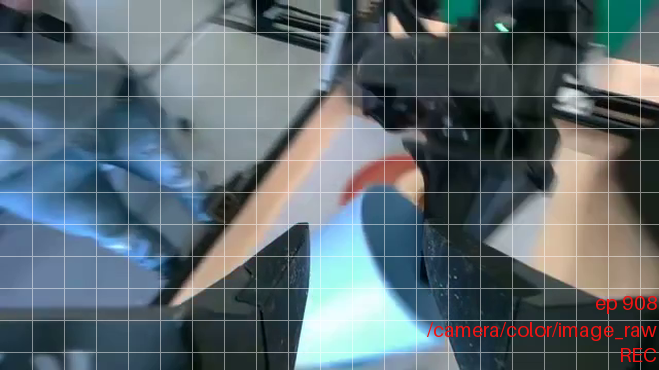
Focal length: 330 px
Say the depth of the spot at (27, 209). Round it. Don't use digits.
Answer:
twenty-eight inches
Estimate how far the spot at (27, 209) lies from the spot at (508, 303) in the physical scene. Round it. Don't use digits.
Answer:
thirty-seven inches
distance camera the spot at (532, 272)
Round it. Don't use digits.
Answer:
three inches
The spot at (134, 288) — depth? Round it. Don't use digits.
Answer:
fifty-seven inches
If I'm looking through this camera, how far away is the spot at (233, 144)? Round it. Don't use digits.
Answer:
seventy-five inches
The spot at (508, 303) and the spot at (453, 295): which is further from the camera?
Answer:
the spot at (453, 295)
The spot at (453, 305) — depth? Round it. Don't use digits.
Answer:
three inches
